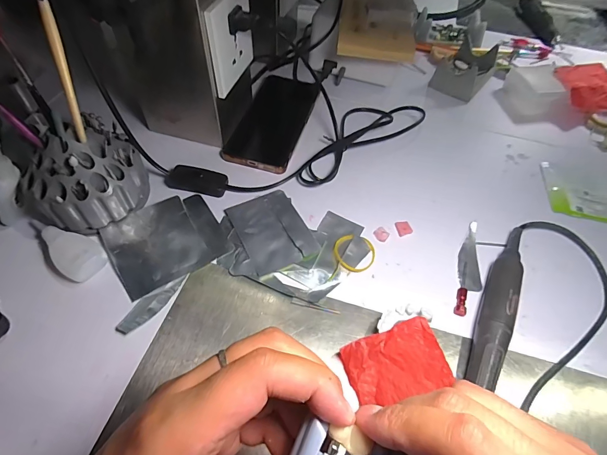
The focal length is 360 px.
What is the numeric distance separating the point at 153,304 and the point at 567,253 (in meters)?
0.400

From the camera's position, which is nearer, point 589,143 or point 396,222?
point 396,222

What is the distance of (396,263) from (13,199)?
0.368 metres

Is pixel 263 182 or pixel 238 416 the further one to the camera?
pixel 263 182

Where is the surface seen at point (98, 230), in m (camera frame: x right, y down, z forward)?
(-0.200, 0.003, 0.352)

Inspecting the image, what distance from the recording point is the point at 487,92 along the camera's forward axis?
1.735 feet

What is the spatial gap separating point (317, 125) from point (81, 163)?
0.268 meters

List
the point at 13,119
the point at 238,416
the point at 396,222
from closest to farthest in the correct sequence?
1. the point at 238,416
2. the point at 13,119
3. the point at 396,222

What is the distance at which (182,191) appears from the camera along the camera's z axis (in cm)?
39.2

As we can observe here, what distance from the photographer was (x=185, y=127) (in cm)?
43.3

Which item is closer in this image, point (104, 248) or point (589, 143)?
point (104, 248)

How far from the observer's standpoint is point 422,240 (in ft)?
1.213

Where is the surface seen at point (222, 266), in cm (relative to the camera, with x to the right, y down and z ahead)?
(-7.5, 3.7, 33.8)

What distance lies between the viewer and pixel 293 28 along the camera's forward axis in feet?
1.958

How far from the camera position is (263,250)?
1.139ft

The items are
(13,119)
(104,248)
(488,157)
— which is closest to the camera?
(13,119)

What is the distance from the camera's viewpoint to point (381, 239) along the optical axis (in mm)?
367

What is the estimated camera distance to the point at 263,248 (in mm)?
349

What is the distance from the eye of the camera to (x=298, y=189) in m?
0.400

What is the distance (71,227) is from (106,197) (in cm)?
4.9

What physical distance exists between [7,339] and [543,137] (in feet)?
2.042

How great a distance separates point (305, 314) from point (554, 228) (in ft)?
0.903

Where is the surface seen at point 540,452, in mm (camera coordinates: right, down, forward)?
(88, 84, 134)
